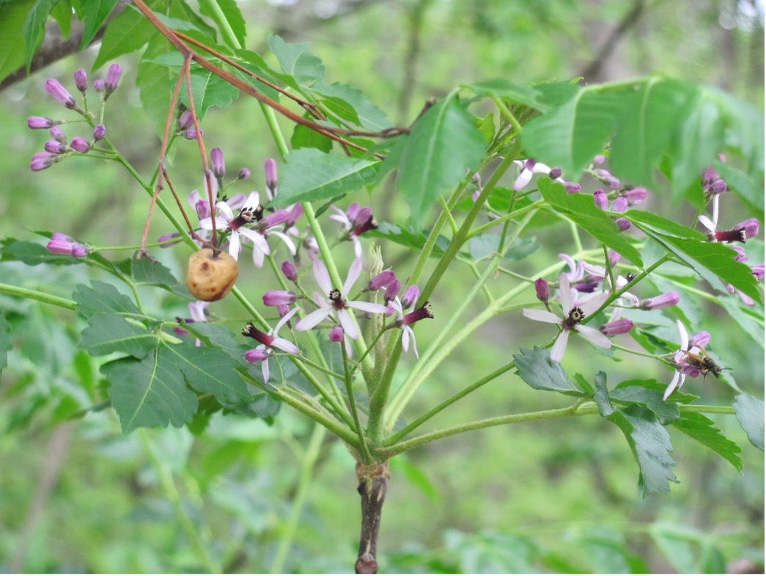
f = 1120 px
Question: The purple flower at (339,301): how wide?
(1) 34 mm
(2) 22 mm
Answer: (2) 22 mm

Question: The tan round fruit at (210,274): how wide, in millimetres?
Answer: 14 mm

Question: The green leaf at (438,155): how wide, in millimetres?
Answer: 17 mm

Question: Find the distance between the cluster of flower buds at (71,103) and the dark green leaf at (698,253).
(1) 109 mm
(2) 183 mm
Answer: (2) 183 mm

